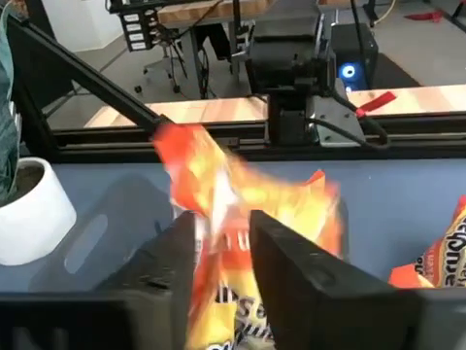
Weighing the orange-red Maruchan packet at 465,261 against the white pot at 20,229, the one closer to the hand is the orange-red Maruchan packet.
